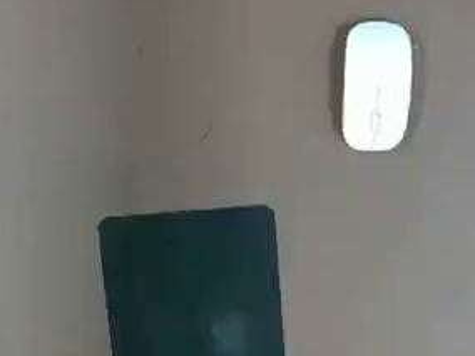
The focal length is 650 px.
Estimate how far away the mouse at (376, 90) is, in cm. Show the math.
Physical span ≈ 11.5 cm
Edge pixels: (376, 20), (376, 151)
Span in the image = 151 - 20 = 131 px
Depth = focal length * physical span / span in the image = 650 * 11.5 / 131 = 57.1 cm
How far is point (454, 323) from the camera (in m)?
0.614
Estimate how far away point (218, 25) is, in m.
0.579
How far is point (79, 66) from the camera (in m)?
0.585
